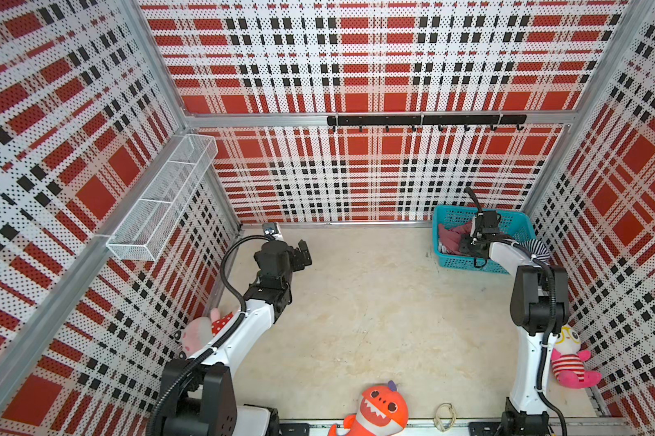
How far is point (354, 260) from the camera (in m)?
1.13
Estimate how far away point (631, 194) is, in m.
0.76
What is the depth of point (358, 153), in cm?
104.1
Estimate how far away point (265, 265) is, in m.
0.64
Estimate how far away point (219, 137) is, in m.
0.97
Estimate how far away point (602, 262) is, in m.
0.84
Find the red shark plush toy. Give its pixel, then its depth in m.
(385, 403), 0.722 m
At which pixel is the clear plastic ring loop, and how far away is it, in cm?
(446, 404), 79.7 cm
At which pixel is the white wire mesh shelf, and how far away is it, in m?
(142, 235), 0.698 m
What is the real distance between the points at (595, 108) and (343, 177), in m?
0.80
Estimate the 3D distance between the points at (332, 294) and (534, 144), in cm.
84.8
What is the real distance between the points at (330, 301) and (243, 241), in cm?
40.3
